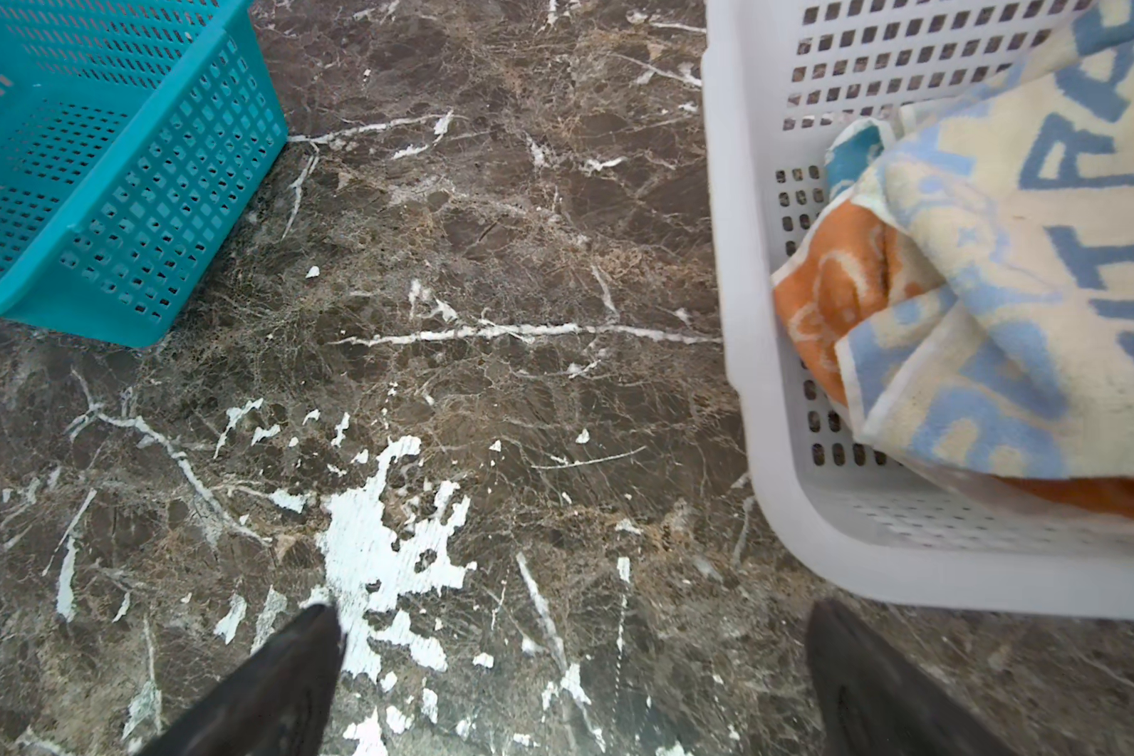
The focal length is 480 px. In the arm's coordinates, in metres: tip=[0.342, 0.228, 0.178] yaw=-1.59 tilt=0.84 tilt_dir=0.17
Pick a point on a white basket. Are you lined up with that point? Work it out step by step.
White basket: pixel (848, 29)
Where the gripper would land if it went straight down: (633, 576)
Offset right in the image ≈ 0.126 m
Offset up in the image ≈ 0.245 m
Image right, in the arm's axes = (cos(yaw), sin(yaw)) = (cos(-1.59), sin(-1.59)) = (-0.019, -1.000)
Image up, in the arm's axes = (-sin(yaw), cos(yaw)) = (1.000, -0.019)
Move = offset right × image right + offset up × image up = 0.126 × (-0.019, -1.000) + 0.245 × (1.000, -0.019) = (0.243, -0.131) m
Target = tip + move = (0.342, 0.228) + (0.243, -0.131) = (0.585, 0.097) m
Length of the move = √(0.243² + (-0.131)²) = 0.276 m
Lined up (within 0.02 m)? 0.276 ≥ 0.02, so no
